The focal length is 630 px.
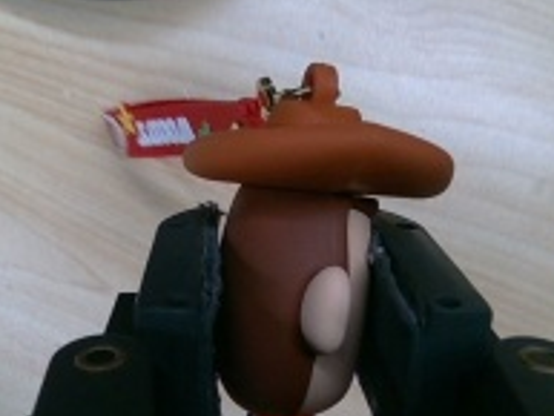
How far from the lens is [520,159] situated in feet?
0.829

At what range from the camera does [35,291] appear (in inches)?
9.17

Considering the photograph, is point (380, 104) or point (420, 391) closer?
point (420, 391)

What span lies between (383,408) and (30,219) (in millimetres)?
186

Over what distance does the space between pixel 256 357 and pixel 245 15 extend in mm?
184

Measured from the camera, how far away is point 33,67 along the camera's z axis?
23.6 cm

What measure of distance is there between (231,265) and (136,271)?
0.154m

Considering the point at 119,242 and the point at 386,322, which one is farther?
the point at 119,242

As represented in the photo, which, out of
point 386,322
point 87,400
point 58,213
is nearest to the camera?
point 87,400

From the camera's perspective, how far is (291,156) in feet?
0.285

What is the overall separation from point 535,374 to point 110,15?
21.3cm

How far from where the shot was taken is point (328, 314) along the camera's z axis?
3.35 inches

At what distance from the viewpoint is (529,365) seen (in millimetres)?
72

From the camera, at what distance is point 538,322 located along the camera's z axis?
0.824 feet

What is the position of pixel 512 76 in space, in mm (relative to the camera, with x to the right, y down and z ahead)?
(92, -51, 254)

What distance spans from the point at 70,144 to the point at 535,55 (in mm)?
185

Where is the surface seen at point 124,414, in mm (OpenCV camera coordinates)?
(-15, 21, 61)

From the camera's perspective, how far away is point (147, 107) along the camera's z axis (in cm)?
23.7

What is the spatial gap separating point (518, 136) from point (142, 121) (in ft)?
0.481

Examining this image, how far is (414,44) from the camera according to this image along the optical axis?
0.250 meters

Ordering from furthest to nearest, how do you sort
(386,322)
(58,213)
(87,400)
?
(58,213) → (386,322) → (87,400)

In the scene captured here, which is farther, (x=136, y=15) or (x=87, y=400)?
(x=136, y=15)

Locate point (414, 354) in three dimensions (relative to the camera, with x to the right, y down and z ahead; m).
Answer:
(0.016, 0.018, 0.075)
